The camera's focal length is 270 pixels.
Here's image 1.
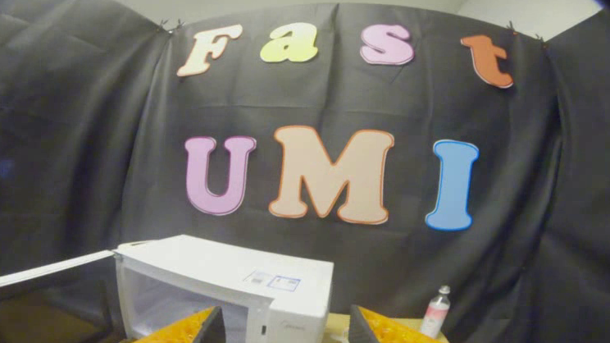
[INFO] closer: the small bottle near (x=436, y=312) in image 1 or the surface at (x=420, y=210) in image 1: The small bottle near (x=436, y=312) in image 1
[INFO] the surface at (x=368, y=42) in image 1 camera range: 83.9 cm
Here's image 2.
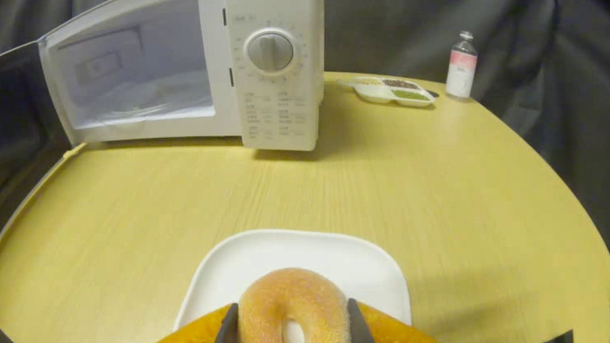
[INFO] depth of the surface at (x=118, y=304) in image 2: 13.2 cm
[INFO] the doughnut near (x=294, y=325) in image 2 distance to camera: 11.6 cm
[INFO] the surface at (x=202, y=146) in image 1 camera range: 92.1 cm
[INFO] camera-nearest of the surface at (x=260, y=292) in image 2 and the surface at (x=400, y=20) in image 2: The surface at (x=260, y=292) in image 2
